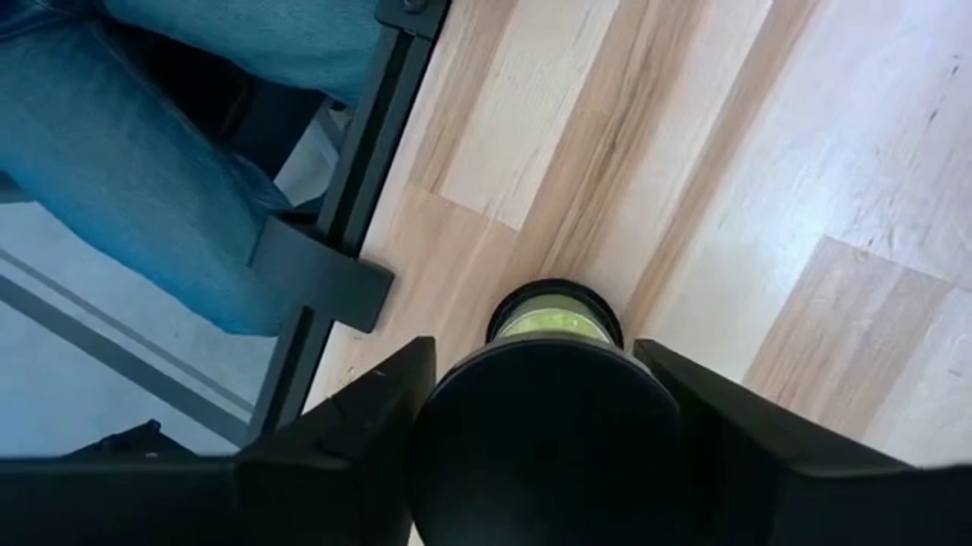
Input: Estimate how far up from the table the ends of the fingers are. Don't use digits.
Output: Six centimetres
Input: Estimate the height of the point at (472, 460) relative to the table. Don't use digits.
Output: Ten centimetres
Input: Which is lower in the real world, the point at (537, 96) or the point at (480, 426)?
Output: The point at (537, 96)
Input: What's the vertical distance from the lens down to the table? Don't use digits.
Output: Seventeen centimetres
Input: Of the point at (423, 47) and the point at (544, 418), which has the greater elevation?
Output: The point at (544, 418)
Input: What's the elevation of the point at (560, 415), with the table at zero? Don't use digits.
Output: Ten centimetres
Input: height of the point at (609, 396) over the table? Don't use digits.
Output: Ten centimetres
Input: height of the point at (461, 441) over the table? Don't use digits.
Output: Ten centimetres
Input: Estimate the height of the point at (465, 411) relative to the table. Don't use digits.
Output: Ten centimetres
